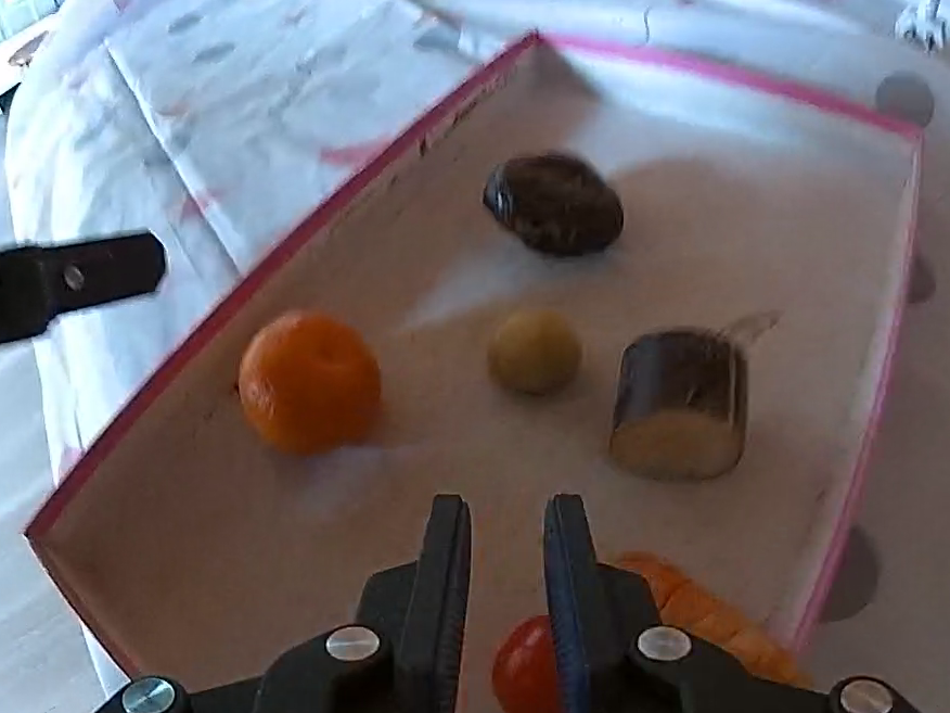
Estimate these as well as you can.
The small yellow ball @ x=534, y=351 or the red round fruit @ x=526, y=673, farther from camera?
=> The small yellow ball, I'd say.
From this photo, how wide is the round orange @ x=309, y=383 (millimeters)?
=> It measures about 41 mm.
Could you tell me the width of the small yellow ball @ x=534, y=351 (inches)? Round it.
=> I'd say 1 in.
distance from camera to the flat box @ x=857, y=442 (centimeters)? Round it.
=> Approximately 16 cm.
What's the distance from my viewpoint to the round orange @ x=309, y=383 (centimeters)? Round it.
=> Its depth is about 17 cm.
